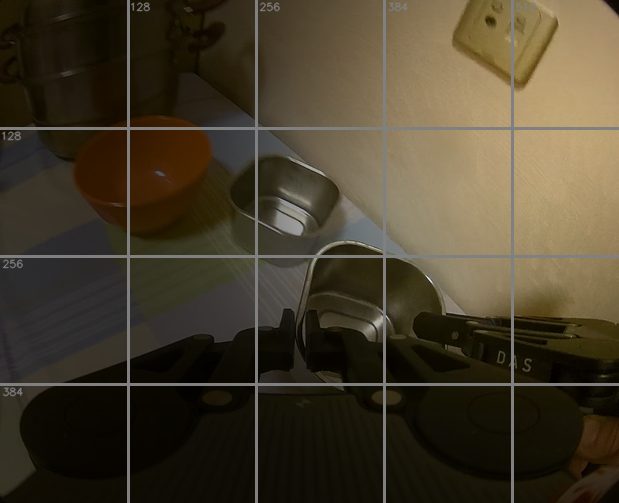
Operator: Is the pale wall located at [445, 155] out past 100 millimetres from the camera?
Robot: Yes
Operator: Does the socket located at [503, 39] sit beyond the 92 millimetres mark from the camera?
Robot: Yes
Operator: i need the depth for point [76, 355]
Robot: 186 millimetres
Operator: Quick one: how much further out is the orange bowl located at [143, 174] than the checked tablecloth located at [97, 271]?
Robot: 67 millimetres
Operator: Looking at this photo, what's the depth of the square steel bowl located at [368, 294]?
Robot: 225 millimetres
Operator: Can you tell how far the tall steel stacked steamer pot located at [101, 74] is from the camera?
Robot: 233 millimetres
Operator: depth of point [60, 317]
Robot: 200 millimetres
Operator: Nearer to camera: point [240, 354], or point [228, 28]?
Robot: Point [240, 354]
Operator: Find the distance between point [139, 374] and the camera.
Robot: 63 millimetres
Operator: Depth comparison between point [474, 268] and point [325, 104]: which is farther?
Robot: Point [325, 104]
